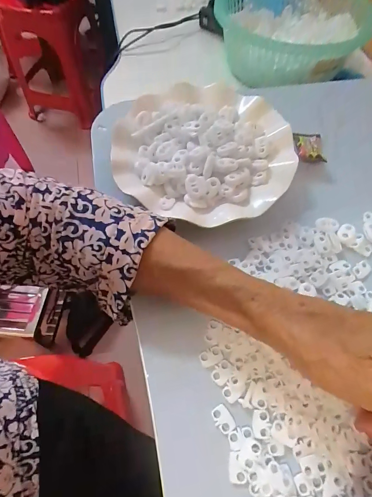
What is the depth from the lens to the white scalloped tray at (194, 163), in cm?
31.9
